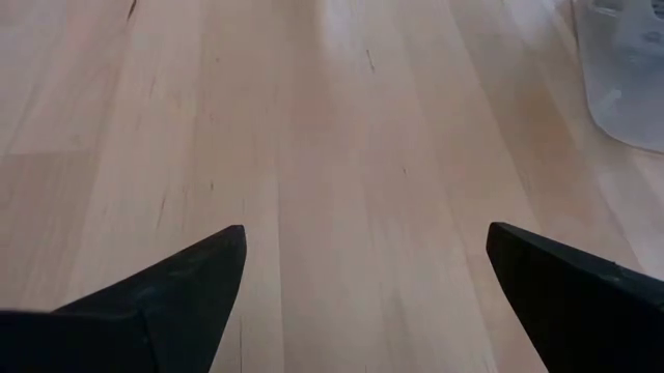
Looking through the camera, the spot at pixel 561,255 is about 3 inches away.
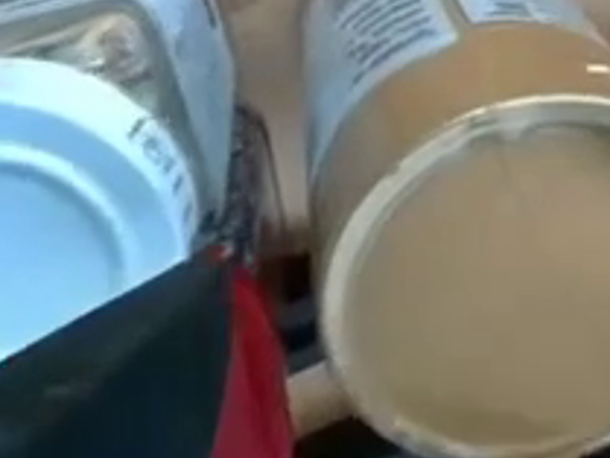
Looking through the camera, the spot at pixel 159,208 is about 5 inches away.
